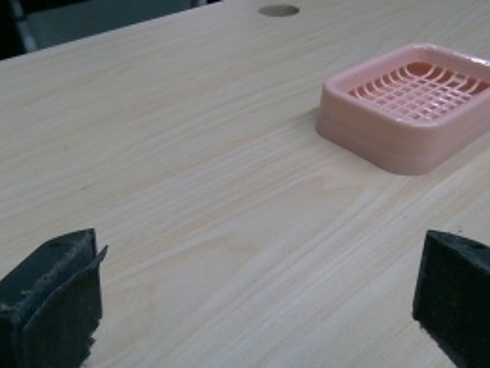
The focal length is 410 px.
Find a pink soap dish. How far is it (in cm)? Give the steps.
Position in the image: (417, 100)
Edges: (325, 83), (486, 129)
Apparent size = √((486 - 325)² + (129 - 83)²) = 167 px
Physical size ≈ 11.2 cm
Distance from the camera = focal length · physical size / apparent size = 410 · 11.2 / 167 = 27.5 cm
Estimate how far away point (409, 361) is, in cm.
16.7
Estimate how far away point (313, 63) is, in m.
0.38
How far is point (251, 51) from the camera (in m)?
0.40
